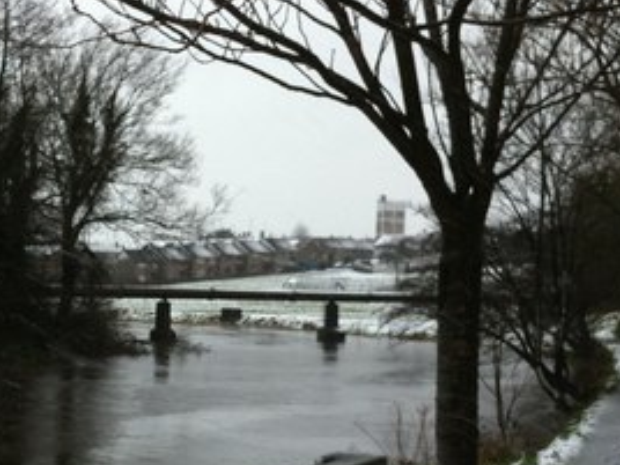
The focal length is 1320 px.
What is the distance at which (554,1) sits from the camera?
9.49m

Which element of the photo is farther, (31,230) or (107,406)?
(31,230)

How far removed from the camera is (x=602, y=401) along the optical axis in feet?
90.4

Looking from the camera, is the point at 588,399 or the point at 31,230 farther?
the point at 31,230

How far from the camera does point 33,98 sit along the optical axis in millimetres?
48832

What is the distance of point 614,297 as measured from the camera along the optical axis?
124ft

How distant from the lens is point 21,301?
151ft

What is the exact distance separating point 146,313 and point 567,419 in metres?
41.7

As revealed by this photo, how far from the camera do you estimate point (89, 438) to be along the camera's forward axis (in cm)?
2396

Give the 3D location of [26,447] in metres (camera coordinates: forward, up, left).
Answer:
(22.47, -3.72, 4.91)

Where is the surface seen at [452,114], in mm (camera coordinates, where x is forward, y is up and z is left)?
(6299, 539, -650)

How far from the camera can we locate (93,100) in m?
52.5

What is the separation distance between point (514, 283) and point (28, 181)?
24567 mm

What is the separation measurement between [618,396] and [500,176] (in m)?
22.8

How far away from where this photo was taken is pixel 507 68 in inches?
256

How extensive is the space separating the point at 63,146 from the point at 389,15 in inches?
1818

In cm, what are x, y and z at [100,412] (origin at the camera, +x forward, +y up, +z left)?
(2885, -398, 462)

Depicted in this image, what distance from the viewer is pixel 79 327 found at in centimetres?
4868

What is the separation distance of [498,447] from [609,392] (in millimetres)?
12517

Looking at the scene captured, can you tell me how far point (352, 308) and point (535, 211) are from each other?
46258 millimetres
